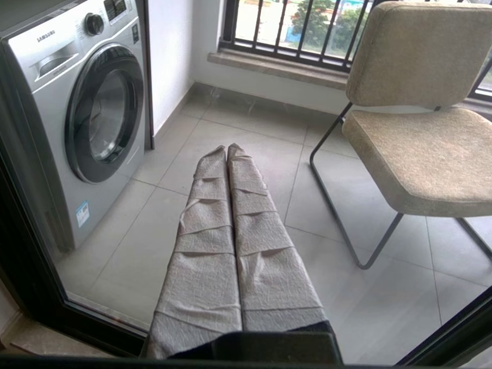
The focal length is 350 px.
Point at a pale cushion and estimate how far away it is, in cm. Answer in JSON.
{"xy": [426, 41], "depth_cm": 129.0}
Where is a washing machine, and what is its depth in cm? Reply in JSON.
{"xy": [51, 33], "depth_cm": 87.1}
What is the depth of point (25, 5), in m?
0.862
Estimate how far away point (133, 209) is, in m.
1.484
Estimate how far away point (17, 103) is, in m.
0.849
